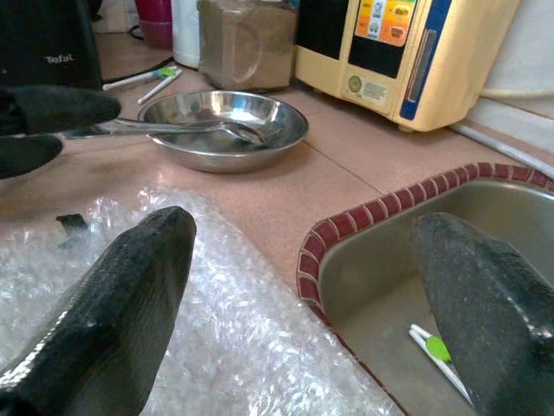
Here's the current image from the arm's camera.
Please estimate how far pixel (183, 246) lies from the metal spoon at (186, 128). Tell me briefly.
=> Just about 254 mm.
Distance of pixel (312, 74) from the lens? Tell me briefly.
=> Close to 471 mm.
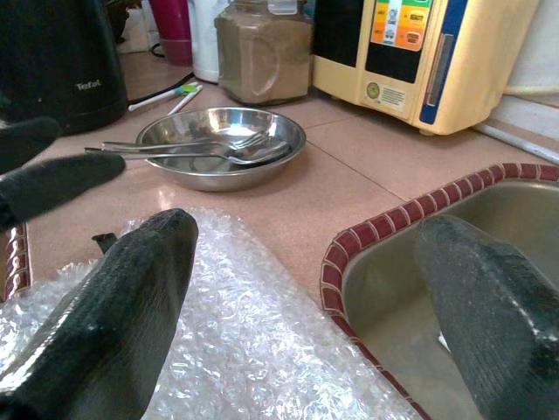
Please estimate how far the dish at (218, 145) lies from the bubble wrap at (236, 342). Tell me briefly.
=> Just about 254 mm.
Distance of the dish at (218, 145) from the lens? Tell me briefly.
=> Close to 371 mm.
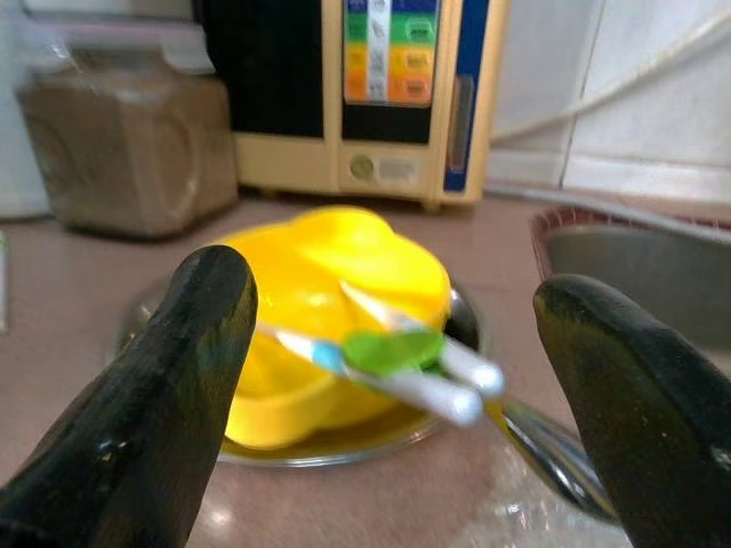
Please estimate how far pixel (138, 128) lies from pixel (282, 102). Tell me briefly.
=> Just about 118 mm.
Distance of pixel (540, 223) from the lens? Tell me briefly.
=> Close to 420 mm.
